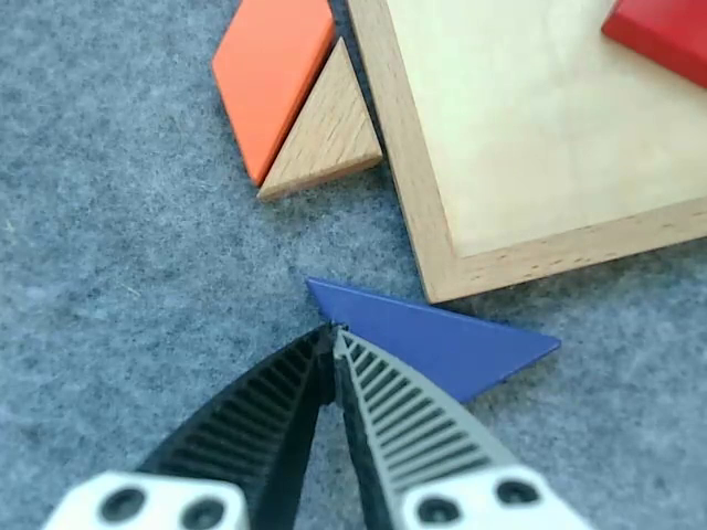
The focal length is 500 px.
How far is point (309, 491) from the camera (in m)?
0.127
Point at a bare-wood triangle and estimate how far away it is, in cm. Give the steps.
Position in the image: (326, 137)
Opposite edges: (297, 116), (381, 160)
Apparent span = sqrt((381 - 297)**2 + (160 - 116)**2) = 95 px
Real span ~ 2.5 cm
Distance = focal length * real span / apparent span = 500 * 2.5 / 95 = 13.2 cm
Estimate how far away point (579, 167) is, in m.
0.130
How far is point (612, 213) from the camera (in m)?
0.128
